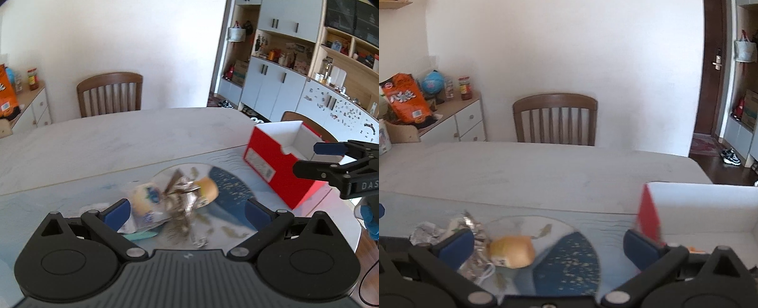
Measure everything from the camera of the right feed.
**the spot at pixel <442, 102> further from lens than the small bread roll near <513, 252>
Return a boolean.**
true

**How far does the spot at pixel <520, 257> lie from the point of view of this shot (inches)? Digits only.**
11.7

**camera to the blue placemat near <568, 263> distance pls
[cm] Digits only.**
33.2

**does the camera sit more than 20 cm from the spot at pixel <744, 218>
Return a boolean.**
true

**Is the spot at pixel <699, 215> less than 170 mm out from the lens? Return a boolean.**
false

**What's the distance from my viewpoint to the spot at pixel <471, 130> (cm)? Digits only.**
123.7

